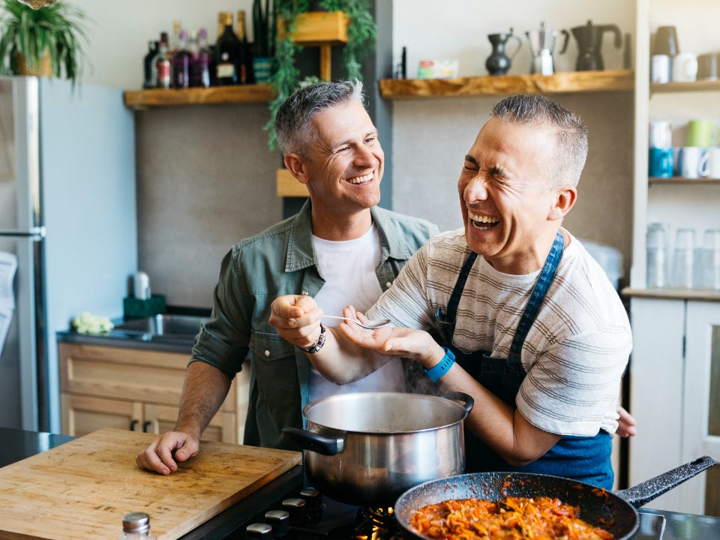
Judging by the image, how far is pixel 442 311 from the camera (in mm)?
1639

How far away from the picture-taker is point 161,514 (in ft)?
4.33

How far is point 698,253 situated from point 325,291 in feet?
6.19

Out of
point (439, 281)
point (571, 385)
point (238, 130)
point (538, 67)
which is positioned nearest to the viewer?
point (571, 385)

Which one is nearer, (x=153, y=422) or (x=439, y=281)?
(x=439, y=281)

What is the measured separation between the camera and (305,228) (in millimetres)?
2002

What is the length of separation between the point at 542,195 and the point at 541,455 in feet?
1.57

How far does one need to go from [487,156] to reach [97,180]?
2831 millimetres

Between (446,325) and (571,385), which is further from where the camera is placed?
(446,325)

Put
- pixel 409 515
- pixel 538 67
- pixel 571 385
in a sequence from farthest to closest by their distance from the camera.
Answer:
pixel 538 67 > pixel 571 385 > pixel 409 515

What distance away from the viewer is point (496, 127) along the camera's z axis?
1428mm

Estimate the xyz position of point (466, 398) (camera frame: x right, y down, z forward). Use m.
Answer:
(0.18, 0.22, 1.36)

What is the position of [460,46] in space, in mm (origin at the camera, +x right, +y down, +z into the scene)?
(453, -1002, 3547)

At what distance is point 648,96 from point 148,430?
8.16 ft

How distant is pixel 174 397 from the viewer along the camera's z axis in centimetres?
337

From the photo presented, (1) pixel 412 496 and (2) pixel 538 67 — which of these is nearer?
(1) pixel 412 496

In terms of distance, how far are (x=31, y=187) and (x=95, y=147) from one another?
45 centimetres

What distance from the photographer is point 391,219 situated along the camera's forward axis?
206cm

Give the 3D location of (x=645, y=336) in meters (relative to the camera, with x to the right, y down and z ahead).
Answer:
(1.12, 0.26, 3.08)

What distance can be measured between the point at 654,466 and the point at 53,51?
3.09m

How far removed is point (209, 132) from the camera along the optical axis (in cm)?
403

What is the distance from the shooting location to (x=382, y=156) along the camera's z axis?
1.94 m

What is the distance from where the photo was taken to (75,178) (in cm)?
365
